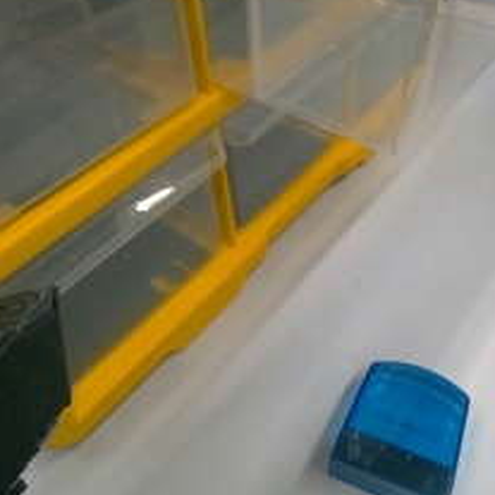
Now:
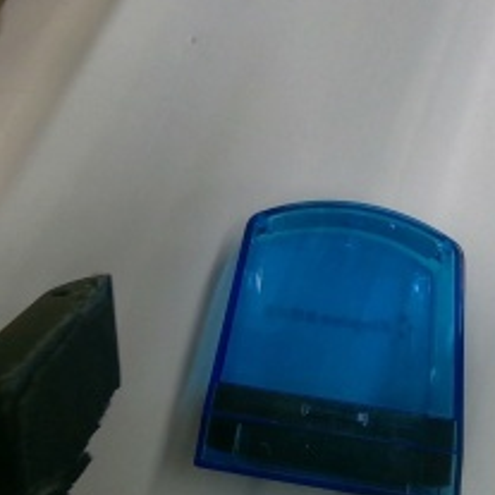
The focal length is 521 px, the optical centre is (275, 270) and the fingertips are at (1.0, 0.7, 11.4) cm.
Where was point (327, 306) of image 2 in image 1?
[400, 410]
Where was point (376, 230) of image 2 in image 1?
[433, 386]
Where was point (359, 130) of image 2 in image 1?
[432, 337]
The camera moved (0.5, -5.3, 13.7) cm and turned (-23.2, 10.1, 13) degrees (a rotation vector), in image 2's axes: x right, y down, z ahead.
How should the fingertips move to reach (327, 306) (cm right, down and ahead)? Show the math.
Same point in image 1: (400, 410)
Lens distortion: small
With the camera's turn undone = (400, 410) rotated by (23.2, -10.1, -13) degrees = (308, 176)
Disparity in y = 176 − 306 = -130 px
Pixels from centre = 176 − 270 = -94 px
Depth = (focal length × move down − pixels from centre × move ahead) / disparity = (521 × (-5.3) − (-94) × 13.7) / (-130) = (-2761.3 − (-1287.8)) / (-130) = -1473.5 / (-130) = 11.3 cm
Right of the camera = (x − centre x) × depth / focal length = (327 − 275) × 11.3 / 521 = 1.1 cm
Down from the camera = (y − centre y) × depth / focal length = (306 − 270) × 11.3 / 521 = 0.8 cm
From the fingertips = (right, down, depth) − fingertips = (1.1, 0.8, 11.3) − (1.0, 0.7, 11.4) = (0.1, 0.1, -0.1) cm
Between the fingers? yes
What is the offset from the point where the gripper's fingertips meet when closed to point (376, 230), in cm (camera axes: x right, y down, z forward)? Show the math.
Same point in image 1: (433, 386)
Lens distortion: small
With the camera's turn undone = (433, 386) rotated by (23.2, -10.1, -13) degrees = (334, 146)
Disparity in y = 146 − 230 = -84 px
Pixels from centre = 146 − 270 = -124 px
Depth = (focal length × move down − pixels from centre × move ahead) / disparity = (521 × (-5.3) − (-124) × 13.7) / (-84) = (-2761.3 − (-1698.8)) / (-84) = -1062.5 / (-84) = 12.6 cm
Right of the camera = (x − centre x) × depth / focal length = (376 − 275) × 12.6 / 521 = 2.4 cm
Down from the camera = (y − centre y) × depth / focal length = (230 − 270) × 12.6 / 521 = -1.0 cm
From the fingertips = (right, down, depth) − fingertips = (2.4, -1.0, 12.6) − (1.0, 0.7, 11.4) = (1.4, -1.7, 1.2) cm
Between the fingers? no
